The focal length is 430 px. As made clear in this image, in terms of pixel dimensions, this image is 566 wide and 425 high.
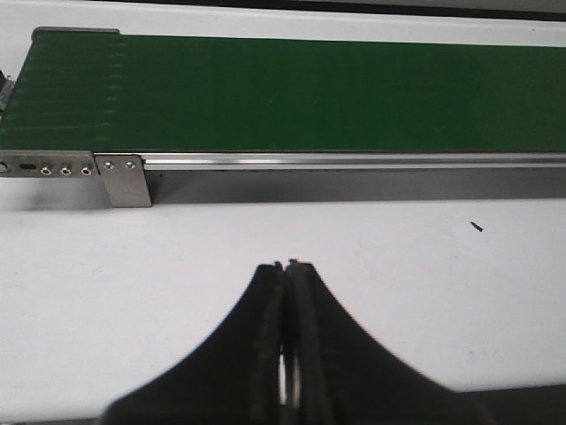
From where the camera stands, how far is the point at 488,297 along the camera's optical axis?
1.207ft

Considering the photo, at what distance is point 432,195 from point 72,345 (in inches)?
13.25

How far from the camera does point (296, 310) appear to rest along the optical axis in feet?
0.313

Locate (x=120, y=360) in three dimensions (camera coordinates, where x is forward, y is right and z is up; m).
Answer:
(0.310, -0.116, -0.119)

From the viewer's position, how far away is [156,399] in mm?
58

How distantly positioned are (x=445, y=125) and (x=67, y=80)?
1.083 ft

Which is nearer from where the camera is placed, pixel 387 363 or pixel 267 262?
pixel 387 363

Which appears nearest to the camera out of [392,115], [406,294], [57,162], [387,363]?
[387,363]

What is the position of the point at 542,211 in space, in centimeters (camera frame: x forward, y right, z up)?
(43.0, 25.4, -1.8)

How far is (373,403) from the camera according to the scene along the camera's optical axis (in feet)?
0.198

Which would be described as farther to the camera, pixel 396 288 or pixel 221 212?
pixel 221 212

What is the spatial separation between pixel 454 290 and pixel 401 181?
117 mm

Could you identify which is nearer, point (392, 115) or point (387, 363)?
point (387, 363)

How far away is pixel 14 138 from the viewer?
0.330 meters

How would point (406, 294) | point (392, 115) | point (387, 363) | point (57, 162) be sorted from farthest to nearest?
point (392, 115) > point (406, 294) > point (57, 162) > point (387, 363)

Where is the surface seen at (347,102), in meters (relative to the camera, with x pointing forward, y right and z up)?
(0.391, 0.057, 0.082)

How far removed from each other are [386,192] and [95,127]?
26.8 centimetres

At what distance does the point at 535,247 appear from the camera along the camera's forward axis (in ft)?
1.323

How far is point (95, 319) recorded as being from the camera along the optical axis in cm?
32.5

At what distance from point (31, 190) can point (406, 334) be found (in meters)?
0.340

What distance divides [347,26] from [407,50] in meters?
0.170

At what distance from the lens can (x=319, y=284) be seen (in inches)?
4.11

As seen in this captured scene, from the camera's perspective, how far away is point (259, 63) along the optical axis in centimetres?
41.2
